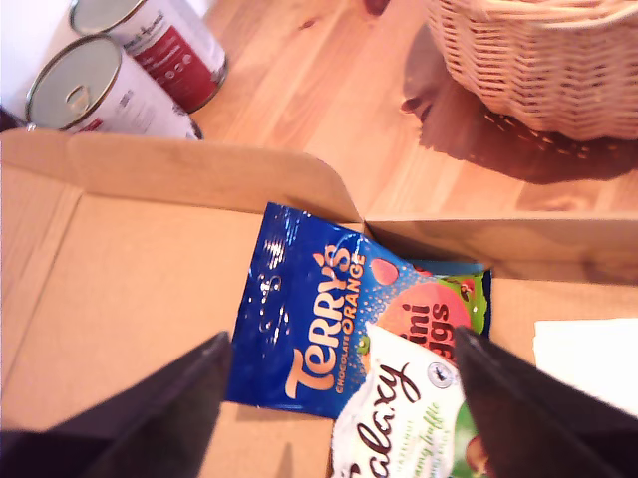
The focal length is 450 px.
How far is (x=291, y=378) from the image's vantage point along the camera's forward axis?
0.232 meters

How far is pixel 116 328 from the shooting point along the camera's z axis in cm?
27.9

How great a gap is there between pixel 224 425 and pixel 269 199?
0.132 meters

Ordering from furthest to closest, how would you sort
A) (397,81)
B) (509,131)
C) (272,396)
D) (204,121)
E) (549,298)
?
1. (204,121)
2. (397,81)
3. (509,131)
4. (549,298)
5. (272,396)

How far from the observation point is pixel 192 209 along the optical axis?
0.301 metres

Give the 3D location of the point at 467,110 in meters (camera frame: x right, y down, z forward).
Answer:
(0.113, -0.108, 0.362)

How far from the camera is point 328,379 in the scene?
0.779ft

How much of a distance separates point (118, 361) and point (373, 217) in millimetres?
177

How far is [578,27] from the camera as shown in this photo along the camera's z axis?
21.8 centimetres

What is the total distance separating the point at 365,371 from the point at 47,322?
0.203 meters

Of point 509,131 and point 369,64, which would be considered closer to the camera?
point 509,131

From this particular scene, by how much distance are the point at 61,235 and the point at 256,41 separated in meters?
0.303

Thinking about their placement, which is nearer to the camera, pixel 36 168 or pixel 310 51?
pixel 36 168

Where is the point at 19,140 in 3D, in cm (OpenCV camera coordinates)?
(-19.0, -6.4, 28.1)

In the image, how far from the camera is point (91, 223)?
308 mm

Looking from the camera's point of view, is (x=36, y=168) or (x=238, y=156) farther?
(x=36, y=168)

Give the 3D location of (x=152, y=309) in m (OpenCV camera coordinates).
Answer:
(-0.107, 0.040, 0.280)

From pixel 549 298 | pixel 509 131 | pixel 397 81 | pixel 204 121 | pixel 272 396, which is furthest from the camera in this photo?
pixel 204 121

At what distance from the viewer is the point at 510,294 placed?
29.5 cm

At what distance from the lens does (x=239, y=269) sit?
28.0 cm

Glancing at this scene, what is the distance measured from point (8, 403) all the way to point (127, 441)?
9.92 inches

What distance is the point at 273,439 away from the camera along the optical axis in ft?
0.789

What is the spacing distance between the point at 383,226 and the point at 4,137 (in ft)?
0.794
